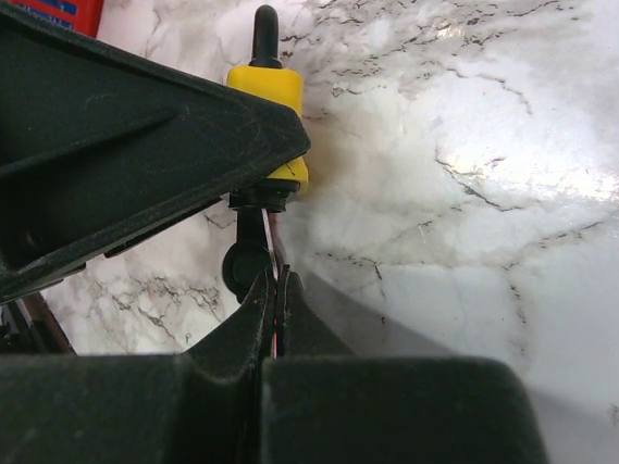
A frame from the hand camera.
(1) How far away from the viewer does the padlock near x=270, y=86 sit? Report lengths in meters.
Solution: 0.124 m
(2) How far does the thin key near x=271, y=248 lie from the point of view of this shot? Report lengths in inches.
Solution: 6.4 in
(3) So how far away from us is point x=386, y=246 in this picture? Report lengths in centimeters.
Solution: 13.7 cm
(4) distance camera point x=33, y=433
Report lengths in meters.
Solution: 0.030 m
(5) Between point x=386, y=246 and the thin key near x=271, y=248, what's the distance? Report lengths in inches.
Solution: 1.9 in
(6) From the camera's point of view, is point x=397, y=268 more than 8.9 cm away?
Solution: Yes
